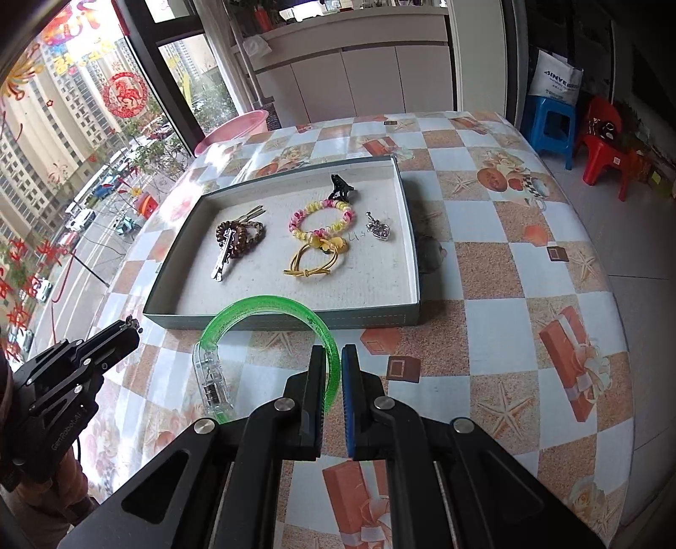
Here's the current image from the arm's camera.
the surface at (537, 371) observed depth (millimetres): 151
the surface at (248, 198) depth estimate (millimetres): 353
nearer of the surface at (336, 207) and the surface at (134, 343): surface at (134, 343)
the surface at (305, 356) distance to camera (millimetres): 211
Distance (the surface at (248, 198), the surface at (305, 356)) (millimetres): 257
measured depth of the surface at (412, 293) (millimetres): 211
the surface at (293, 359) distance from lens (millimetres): 213
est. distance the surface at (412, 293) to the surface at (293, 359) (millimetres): 115
